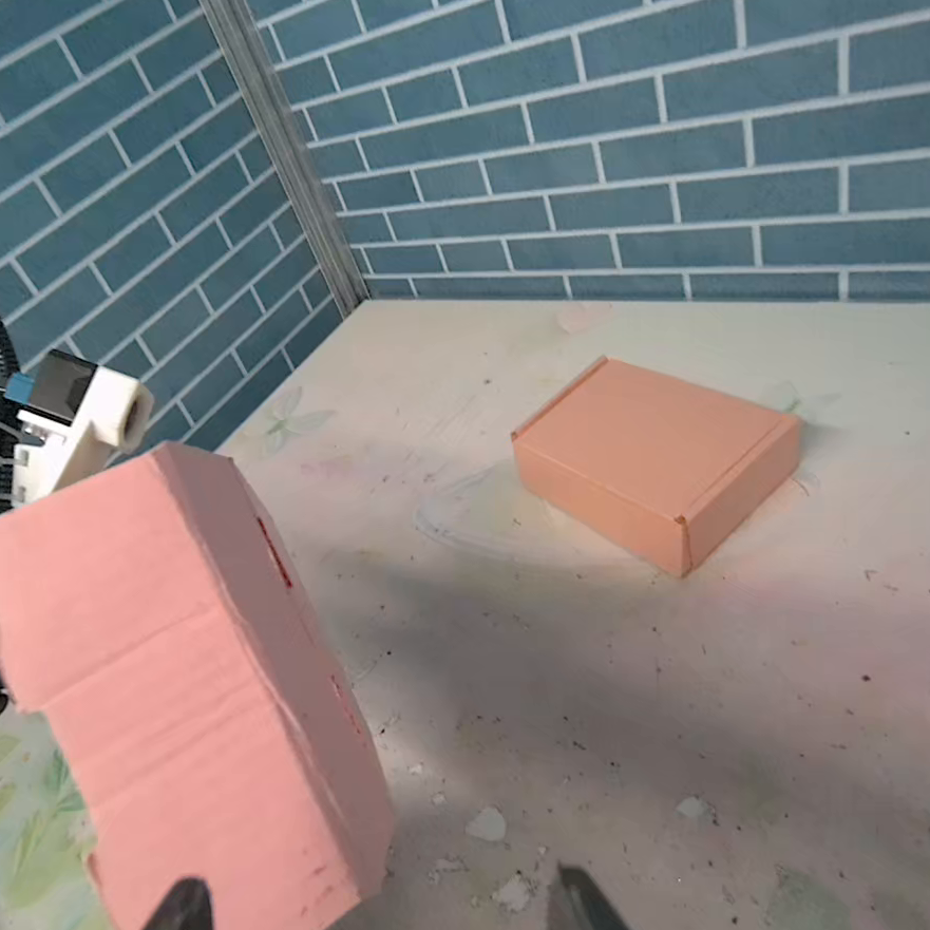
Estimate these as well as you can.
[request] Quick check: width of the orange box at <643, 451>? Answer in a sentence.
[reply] The true width of the orange box at <643, 451> is 6.1 inches.
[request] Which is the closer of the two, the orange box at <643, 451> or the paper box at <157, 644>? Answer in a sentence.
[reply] Looking at the orange box at <643, 451> and the paper box at <157, 644>, what sits nearer the lens is the paper box.
